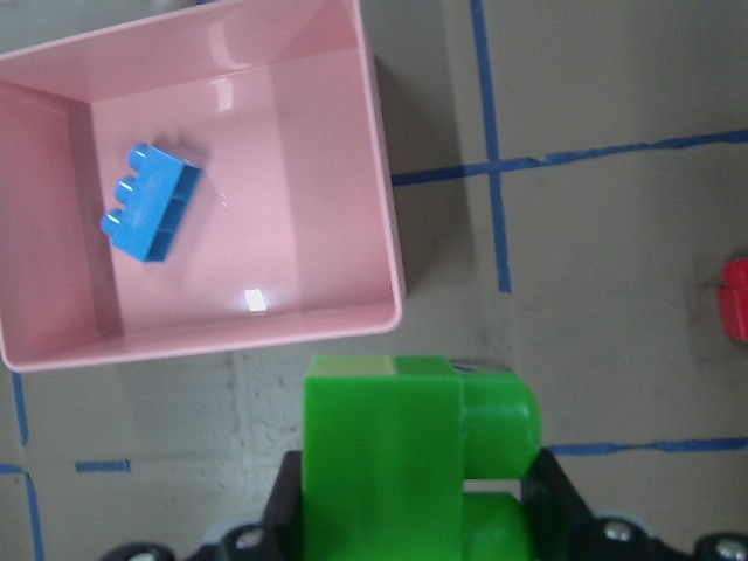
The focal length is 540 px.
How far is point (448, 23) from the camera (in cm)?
45.3
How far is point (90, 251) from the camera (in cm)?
52.1
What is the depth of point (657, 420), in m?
0.44
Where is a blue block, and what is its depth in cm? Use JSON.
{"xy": [142, 228], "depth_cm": 47.2}
